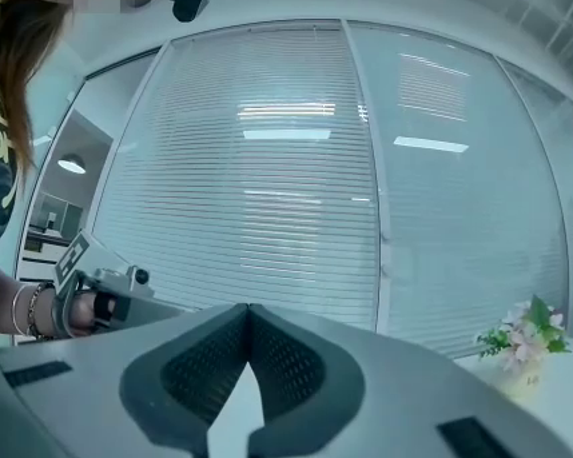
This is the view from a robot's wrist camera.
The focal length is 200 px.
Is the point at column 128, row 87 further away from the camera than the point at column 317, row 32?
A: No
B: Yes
B
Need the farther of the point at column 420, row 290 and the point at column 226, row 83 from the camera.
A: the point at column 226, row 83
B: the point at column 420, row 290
A
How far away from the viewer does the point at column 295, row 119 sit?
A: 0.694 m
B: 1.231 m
A
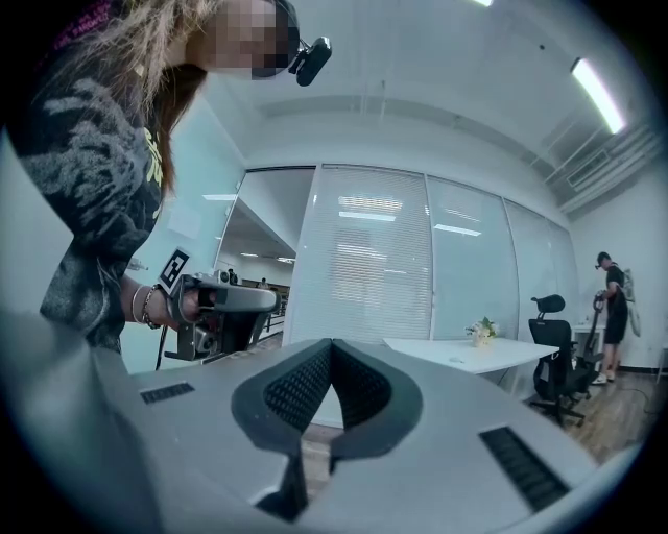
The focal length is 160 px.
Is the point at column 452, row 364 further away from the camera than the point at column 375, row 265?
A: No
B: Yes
A
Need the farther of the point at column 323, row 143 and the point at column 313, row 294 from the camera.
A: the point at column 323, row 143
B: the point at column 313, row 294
A
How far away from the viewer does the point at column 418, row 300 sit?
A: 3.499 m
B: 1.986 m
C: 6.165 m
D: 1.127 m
D
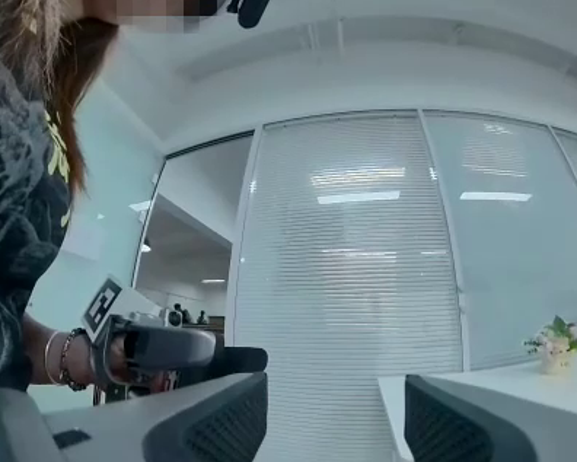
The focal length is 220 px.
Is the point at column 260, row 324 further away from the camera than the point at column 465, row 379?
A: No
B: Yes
B
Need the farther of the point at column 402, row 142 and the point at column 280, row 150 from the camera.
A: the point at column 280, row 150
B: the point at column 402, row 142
A
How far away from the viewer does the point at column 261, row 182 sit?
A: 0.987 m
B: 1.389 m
B
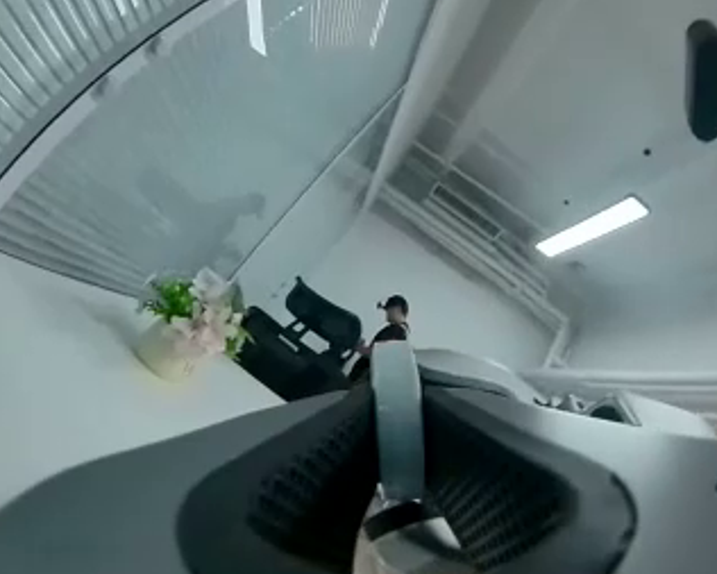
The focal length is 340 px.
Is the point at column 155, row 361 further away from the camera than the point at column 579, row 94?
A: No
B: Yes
A
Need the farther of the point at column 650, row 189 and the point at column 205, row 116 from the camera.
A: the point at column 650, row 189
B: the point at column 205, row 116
A
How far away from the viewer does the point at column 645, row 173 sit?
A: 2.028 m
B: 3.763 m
A
